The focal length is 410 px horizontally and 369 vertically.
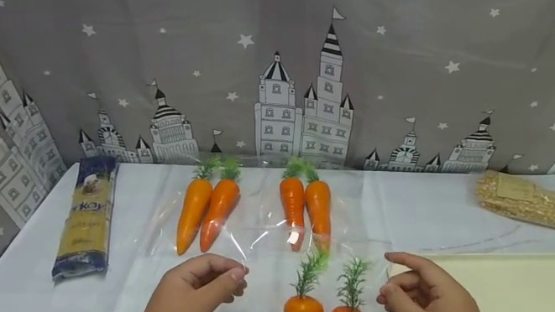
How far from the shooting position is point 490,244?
646 mm

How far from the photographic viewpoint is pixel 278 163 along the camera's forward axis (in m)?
0.854

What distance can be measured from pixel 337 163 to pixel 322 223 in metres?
0.203

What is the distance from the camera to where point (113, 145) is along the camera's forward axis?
791 millimetres

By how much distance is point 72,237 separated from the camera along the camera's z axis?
0.611m

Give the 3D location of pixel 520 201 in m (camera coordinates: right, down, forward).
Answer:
(0.410, 0.086, 0.678)

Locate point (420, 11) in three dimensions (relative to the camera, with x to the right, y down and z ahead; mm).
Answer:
(199, -225, 559)

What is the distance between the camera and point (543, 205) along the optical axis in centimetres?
66.8

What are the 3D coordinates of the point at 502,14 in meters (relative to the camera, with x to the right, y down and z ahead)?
(0.303, -0.213, 0.537)

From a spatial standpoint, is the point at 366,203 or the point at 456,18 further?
the point at 366,203

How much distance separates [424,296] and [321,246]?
0.213 meters

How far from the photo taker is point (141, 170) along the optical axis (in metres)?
0.785

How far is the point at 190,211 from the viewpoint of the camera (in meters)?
0.667

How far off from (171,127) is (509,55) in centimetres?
57.6

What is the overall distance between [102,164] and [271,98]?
0.339 m

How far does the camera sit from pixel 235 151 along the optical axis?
823 mm

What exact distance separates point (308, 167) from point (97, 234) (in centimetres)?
37.4

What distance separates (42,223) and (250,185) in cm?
34.8

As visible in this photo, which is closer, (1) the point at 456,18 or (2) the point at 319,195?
(1) the point at 456,18

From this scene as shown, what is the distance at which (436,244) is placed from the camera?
0.644 meters
